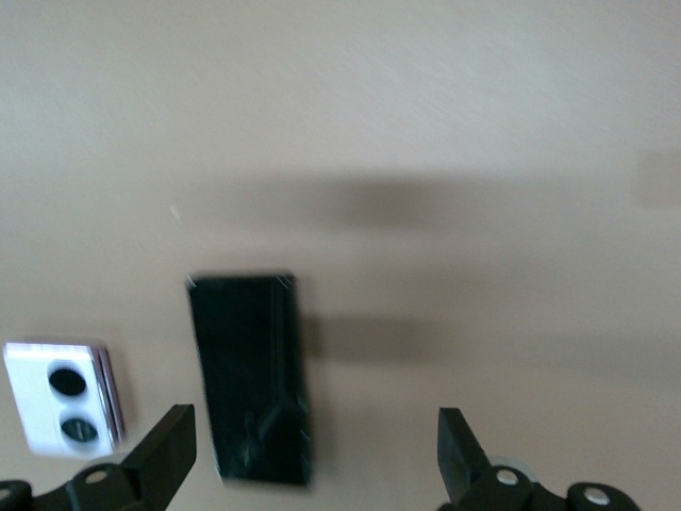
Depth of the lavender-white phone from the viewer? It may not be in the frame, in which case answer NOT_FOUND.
Seen from the camera, the lavender-white phone lies at a depth of 30.5 cm.

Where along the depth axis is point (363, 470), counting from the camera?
The camera sees point (363, 470) at a depth of 29.4 cm.

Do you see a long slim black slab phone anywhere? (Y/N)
Y

